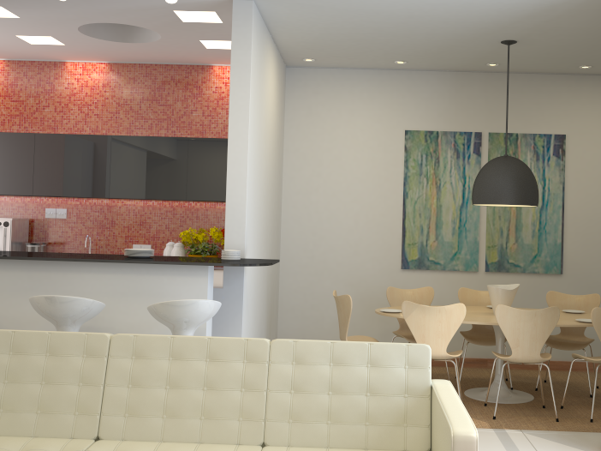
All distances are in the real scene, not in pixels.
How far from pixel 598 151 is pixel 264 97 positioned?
12.4 feet

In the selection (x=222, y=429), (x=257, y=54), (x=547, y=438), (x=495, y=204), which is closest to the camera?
(x=222, y=429)

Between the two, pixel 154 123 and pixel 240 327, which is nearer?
pixel 240 327

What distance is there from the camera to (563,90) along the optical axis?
8.01m

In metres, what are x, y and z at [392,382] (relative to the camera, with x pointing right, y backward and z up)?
(0.44, -3.63, -0.75)

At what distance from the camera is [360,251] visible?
8197 mm

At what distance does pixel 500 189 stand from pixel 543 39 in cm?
142

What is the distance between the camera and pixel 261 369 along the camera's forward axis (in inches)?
145

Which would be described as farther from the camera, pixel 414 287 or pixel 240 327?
pixel 414 287

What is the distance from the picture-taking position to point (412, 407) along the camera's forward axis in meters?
3.59

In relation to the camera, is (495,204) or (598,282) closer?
(495,204)

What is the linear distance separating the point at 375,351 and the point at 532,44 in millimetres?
4241

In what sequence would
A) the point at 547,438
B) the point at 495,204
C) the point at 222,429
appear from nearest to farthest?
1. the point at 222,429
2. the point at 547,438
3. the point at 495,204

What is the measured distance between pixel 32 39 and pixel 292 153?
2.82 metres

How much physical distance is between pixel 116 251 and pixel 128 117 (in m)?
1.47

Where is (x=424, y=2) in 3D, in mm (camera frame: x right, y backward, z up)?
(939, -5662, 1693)

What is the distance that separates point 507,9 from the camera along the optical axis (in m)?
5.74

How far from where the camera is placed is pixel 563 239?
8.01m

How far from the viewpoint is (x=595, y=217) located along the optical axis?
26.2 ft

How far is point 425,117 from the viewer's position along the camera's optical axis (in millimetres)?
8133

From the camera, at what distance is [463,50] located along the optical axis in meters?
7.15

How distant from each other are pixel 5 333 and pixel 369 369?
5.88 feet

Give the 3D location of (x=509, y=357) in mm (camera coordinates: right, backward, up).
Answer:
(1660, -5952, -1042)
